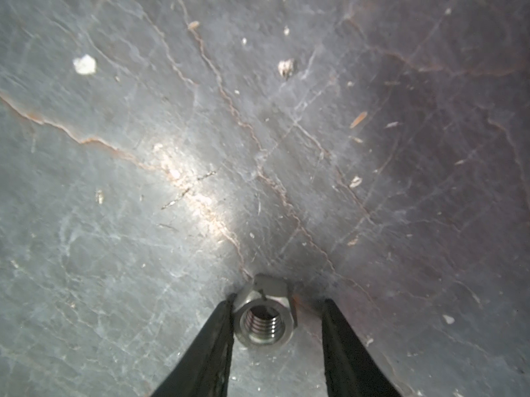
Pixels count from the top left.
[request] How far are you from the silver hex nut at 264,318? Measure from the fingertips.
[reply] 5 millimetres, roughly.
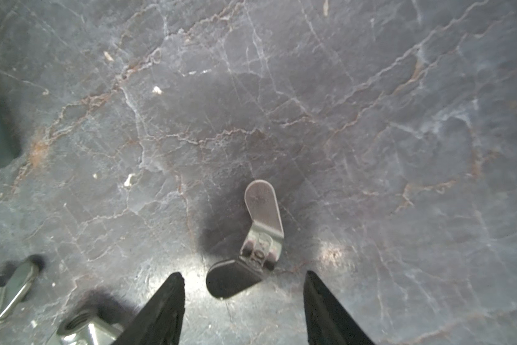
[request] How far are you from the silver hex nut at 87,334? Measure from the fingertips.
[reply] 90 millimetres, roughly.
